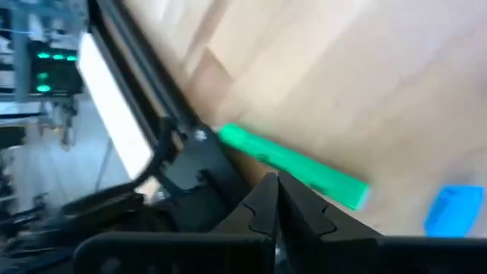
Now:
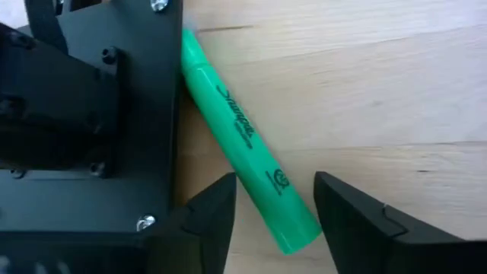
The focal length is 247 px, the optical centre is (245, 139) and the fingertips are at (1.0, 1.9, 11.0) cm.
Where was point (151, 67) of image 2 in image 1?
[219, 169]
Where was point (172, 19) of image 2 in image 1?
[213, 140]
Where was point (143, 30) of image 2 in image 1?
[204, 153]
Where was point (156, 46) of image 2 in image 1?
[215, 157]
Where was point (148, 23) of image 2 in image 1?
[204, 149]
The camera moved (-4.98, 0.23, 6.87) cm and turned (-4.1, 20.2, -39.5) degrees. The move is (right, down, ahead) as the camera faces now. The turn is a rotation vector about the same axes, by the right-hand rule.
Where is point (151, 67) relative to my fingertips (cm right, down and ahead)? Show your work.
Match in image 1: (219, 169)
Lens distortion: small
Corrected for the turn = (219, 169) rotated by (4.1, -20.2, 39.5) degrees = (122, 98)
Parallax in y = 98 - 67 = 31 px
Pixels from centre = 98 - 139 = -41 px
Depth = (focal length * move down - pixels from centre * move ahead) / parallax = (247 * 0.23 - (-41) * 6.87) / 31 = (56.81 - (-281.67)) / 31 = 338.48 / 31 = 10.9 cm
Right of the camera = (x - centre x) * depth / focal length = (151 - 245) * 10.9 / 247 = -4.1 cm
Down from the camera = (y - centre y) * depth / focal length = (67 - 139) * 10.9 / 247 = -3.2 cm
From the fingertips = (right, down, depth) - fingertips = (-4.1, -3.2, 10.9) - (1.0, 1.9, 11.0) = (-5.1, -5.1, -0.1) cm
Between the fingers? no
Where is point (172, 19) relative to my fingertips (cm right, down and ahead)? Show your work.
Match in image 1: (213, 140)
Lens distortion: small
Corrected for the turn = (213, 140) rotated by (4.1, -20.2, 39.5) degrees = (137, 68)
Parallax in y = 68 - 19 = 49 px
Pixels from centre = 68 - 139 = -71 px
Depth = (focal length * move down - pixels from centre * move ahead) / parallax = (247 * 0.23 - (-71) * 6.87) / 49 = (56.81 - (-487.77)) / 49 = 544.58 / 49 = 11.1 cm
Right of the camera = (x - centre x) * depth / focal length = (172 - 245) * 11.1 / 247 = -3.3 cm
Down from the camera = (y - centre y) * depth / focal length = (19 - 139) * 11.1 / 247 = -5.4 cm
From the fingertips = (right, down, depth) - fingertips = (-3.3, -5.4, 11.1) - (1.0, 1.9, 11.0) = (-4.3, -7.3, 0.1) cm
Between the fingers? no
